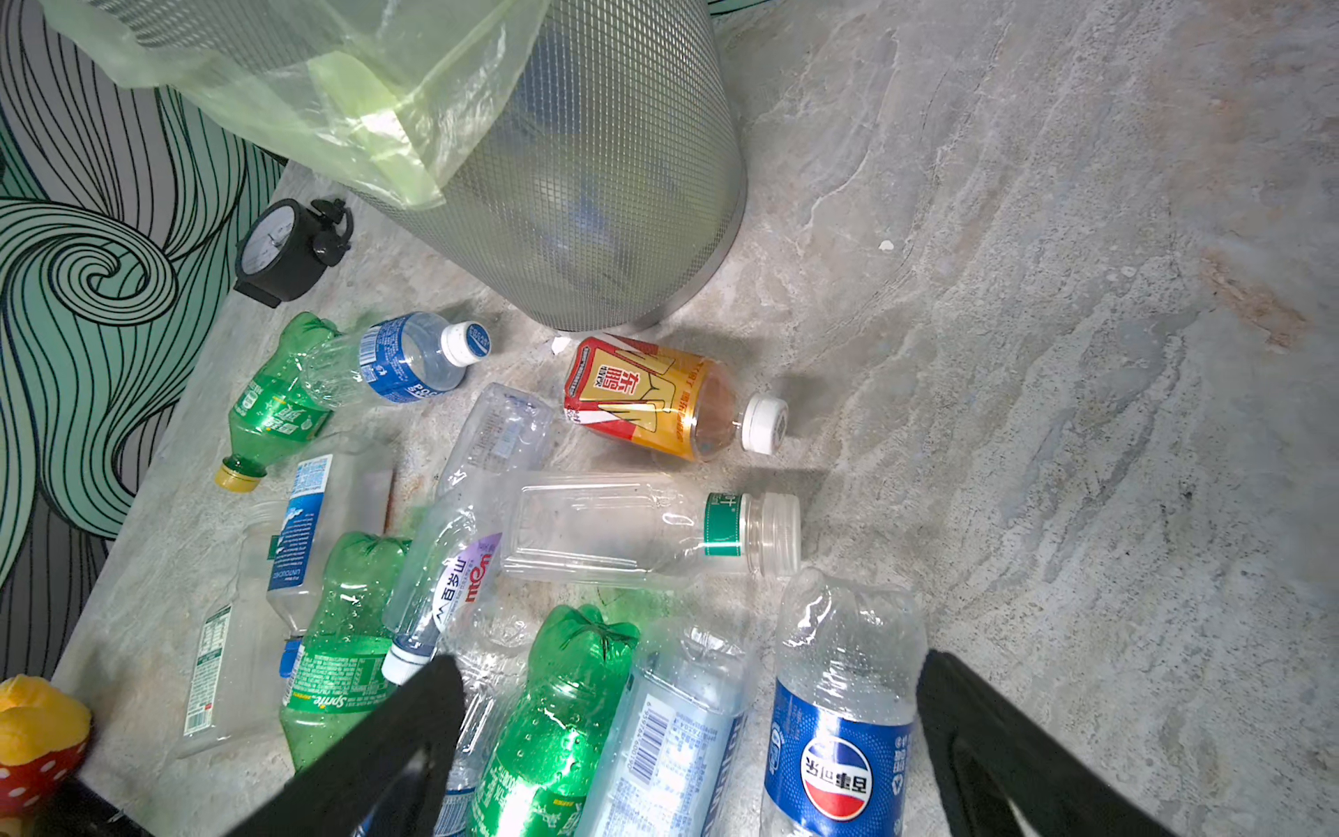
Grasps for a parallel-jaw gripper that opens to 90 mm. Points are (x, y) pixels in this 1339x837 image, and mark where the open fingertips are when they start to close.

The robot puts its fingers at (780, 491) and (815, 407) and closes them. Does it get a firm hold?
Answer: No

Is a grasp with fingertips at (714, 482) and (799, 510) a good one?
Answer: No

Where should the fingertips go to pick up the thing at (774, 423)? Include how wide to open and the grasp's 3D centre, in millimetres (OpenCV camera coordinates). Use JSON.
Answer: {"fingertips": [[736, 416], [811, 455]], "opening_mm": 50, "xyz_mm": [50, 13, 276]}

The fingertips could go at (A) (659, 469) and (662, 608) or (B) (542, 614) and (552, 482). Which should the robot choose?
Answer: A

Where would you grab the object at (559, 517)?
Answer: [[651, 612], [663, 463]]

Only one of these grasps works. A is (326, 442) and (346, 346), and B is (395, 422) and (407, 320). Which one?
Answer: B

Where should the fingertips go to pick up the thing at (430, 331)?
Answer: [[409, 408], [441, 310]]

